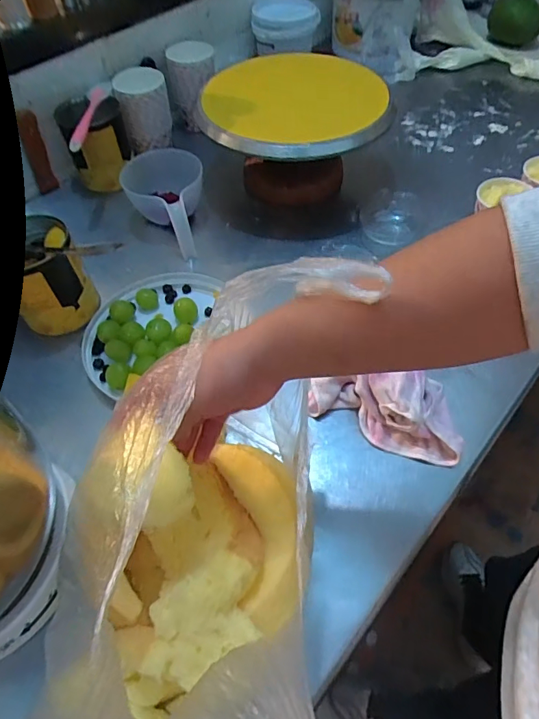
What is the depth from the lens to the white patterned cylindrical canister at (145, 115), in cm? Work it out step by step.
Opposite edges: (134, 67), (153, 149)
Real size parallel to the image plane ≈ 14.0 cm
Size in pixels = √((153 − 134)² + (149 − 67)²) = 84 px
Focal length ≈ 450 px
Depth = focal length × real size ÷ size in pixels = 450 × 14.0 ÷ 84 = 75.0 cm
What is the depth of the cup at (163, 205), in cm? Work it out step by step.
Opposite edges: (186, 150), (186, 261)
Real size parallel to the image plane ≈ 16.8 cm
Size in pixels = 261 − 150 = 111 px
Depth = focal length × real size ÷ size in pixels = 450 × 16.8 ÷ 111 = 68.1 cm
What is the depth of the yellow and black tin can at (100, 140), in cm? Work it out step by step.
Opposite edges: (84, 96), (110, 192)
Real size parallel to the image plane ≈ 16.1 cm
Size in pixels = √((110 − 84)² + (192 − 96)²) = 99 px
Depth = focal length × real size ÷ size in pixels = 450 × 16.1 ÷ 99 = 73.2 cm
